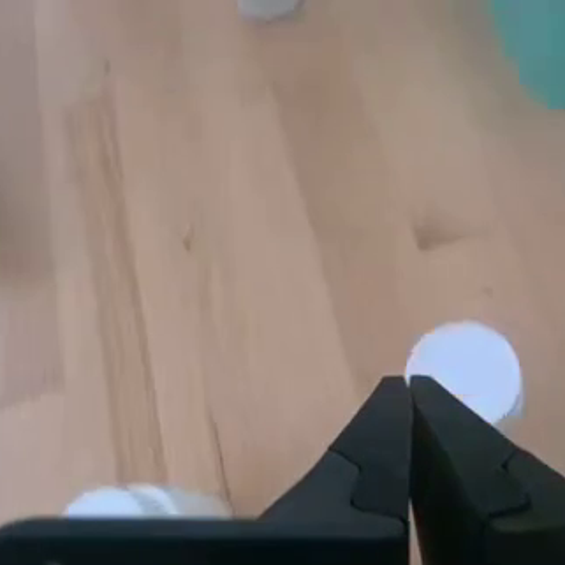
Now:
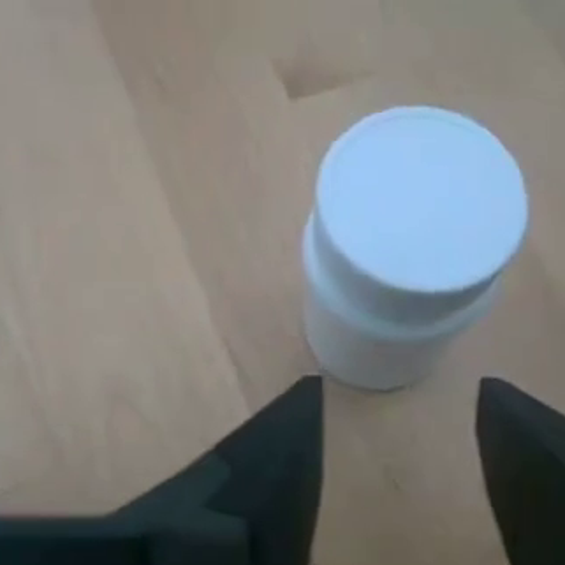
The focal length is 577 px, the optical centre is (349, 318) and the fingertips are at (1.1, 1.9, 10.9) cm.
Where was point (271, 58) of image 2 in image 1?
[411, 219]
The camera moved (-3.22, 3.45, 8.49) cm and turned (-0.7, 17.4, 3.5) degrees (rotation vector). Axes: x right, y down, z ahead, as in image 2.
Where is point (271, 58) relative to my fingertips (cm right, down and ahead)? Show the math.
Same point in image 1: (411, 219)
Lens distortion: small
With the camera's turn undone = (411, 219) rotated by (0.7, -17.4, -3.5) degrees = (228, 212)
Parallax in y = 212 - 58 = 154 px
Pixels from centre = 212 - 318 = -106 px
Depth = (focal length × move down - pixels from centre × move ahead) / parallax = (577 × 3.45 - (-106) × 8.49) / 154 = (1990.65 - (-899.94)) / 154 = 2890.59 / 154 = 18.8 cm
Right of the camera = (x - centre x) × depth / focal length = (271 - 349) × 18.8 / 577 = -2.5 cm
Down from the camera = (y - centre y) × depth / focal length = (58 - 318) × 18.8 / 577 = -8.5 cm
From the fingertips = (right, down, depth) - fingertips = (-2.5, -8.5, 18.8) - (1.1, 1.9, 10.9) = (-3.6, -10.4, 7.9) cm
Between the fingers? no
